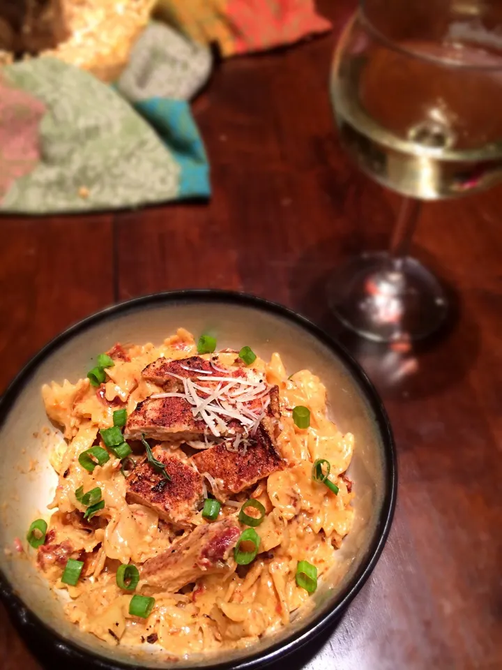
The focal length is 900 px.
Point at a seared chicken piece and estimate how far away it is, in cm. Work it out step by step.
Position in the image: (171, 421)
Opposite edges: (128, 419), (242, 428)
Size in the image = √((242 − 128)² + (428 − 419)²) = 114 px
True size ≈ 5.1 cm
Depth = focal length × true size / size in the image = 900 × 5.1 / 114 = 40.3 cm
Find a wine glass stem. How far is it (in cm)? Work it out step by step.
Position in the image: (404, 230)
Opposite edges: (394, 267), (413, 197)
Size in the image = √((413 − 394)² + (267 − 197)²) = 73 px
True size ≈ 4.3 cm
Depth = focal length × true size / size in the image = 900 × 4.3 / 73 = 53.0 cm
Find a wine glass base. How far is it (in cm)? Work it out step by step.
Position in the image: (388, 298)
Opposite edges: (328, 285), (446, 310)
Size in the image = √((446 − 328)² + (310 − 285)²) = 121 px
True size ≈ 7.3 cm
Depth = focal length × true size / size in the image = 900 × 7.3 / 121 = 54.3 cm
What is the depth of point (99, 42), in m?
0.667
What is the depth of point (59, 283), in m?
0.536
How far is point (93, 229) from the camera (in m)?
0.574
